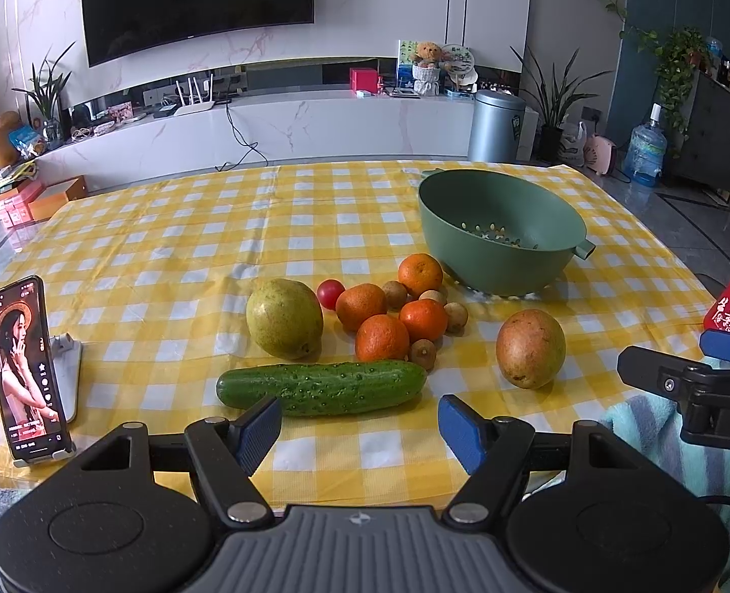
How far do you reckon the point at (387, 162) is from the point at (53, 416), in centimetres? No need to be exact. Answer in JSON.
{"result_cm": 65}
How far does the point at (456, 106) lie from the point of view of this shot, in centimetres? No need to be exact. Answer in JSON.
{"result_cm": 170}
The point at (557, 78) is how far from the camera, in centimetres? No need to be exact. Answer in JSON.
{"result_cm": 179}
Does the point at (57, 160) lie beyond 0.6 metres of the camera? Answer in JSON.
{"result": true}
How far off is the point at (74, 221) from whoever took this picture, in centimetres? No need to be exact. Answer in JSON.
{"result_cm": 53}
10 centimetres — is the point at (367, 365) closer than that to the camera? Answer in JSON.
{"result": false}
